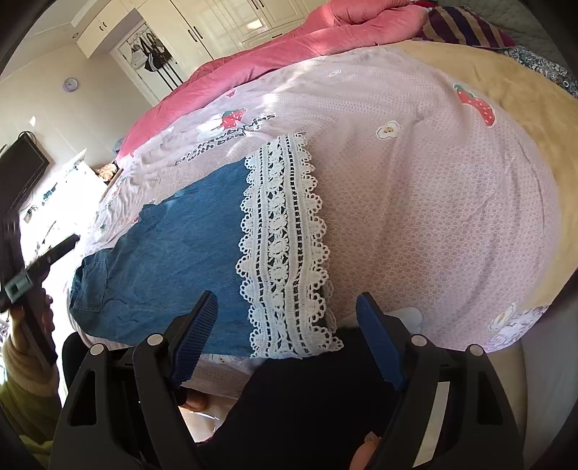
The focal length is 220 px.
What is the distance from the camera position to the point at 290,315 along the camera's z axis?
13.3cm

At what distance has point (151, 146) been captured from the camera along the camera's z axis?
70.2 cm

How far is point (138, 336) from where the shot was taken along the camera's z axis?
0.19m

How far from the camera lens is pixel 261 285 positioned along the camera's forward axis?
15.4cm

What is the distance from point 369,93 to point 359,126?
3.83 inches

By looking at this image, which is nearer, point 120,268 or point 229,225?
point 229,225

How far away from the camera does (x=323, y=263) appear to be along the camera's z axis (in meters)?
0.14

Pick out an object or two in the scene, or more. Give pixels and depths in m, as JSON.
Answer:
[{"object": "denim pants", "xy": [170, 260], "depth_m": 0.220}, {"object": "pink strawberry-print cover", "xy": [415, 203], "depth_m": 0.139}, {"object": "bed", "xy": [434, 217], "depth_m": 0.131}, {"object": "pink quilt", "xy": [253, 62], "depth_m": 0.571}]

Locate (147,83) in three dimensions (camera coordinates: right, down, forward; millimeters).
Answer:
(-2180, -2425, 2302)

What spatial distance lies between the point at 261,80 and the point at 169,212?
0.52 meters

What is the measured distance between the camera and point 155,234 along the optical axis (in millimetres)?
273

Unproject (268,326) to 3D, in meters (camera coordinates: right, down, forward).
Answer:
(-0.012, 0.060, 0.143)

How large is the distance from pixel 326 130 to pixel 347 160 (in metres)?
0.08

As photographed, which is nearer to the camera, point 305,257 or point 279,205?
point 305,257

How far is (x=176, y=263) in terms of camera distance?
0.21 meters

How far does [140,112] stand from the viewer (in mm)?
2372

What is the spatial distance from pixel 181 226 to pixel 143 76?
12.412ft

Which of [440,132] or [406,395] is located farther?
[440,132]
